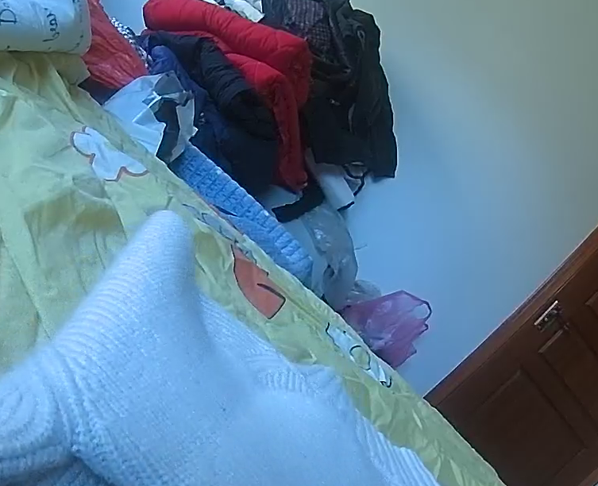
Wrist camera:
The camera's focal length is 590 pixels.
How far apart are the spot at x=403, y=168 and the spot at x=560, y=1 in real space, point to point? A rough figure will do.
0.99 m.
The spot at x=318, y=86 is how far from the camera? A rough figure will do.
1.81 m.
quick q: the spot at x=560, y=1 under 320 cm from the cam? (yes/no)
Yes.
